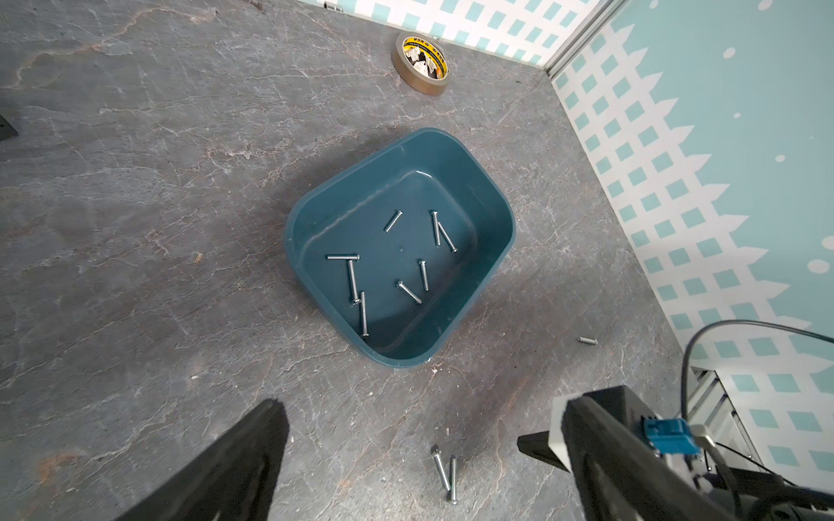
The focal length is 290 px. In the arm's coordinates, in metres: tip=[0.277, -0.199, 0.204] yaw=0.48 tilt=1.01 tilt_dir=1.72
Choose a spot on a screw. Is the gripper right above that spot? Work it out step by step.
Screw: pixel (435, 449)
Where the gripper would land: (319, 410)
Error right in the image ≈ 0.114 m
Error up in the image ≈ -0.032 m
Image right, in the arm's axes = (cos(yaw), sin(yaw)) = (cos(0.48), sin(0.48)) = (0.887, 0.462)
Image up, in the arm's axes = (-sin(yaw), cos(yaw)) = (-0.462, 0.887)
Move = error right × image right + error up × image up = 0.114 × (0.887, 0.462) + (-0.032) × (-0.462, 0.887) = (0.116, 0.024) m
Goal = tip + move = (0.277, -0.199) + (0.116, 0.024) = (0.393, -0.175) m
Length of the move = √(0.116² + 0.024²) = 0.118 m
Lined up (within 0.02 m)? 0.118 ≥ 0.02, so no
